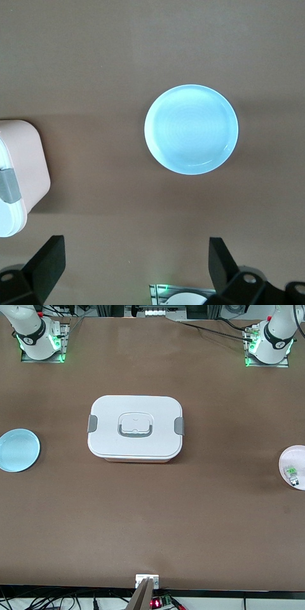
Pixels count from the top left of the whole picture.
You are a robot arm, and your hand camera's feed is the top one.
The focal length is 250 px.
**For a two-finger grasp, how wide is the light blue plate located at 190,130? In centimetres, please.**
The light blue plate located at 190,130: about 18.4 cm.

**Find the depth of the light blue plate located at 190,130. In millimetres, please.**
Maybe 499 mm.

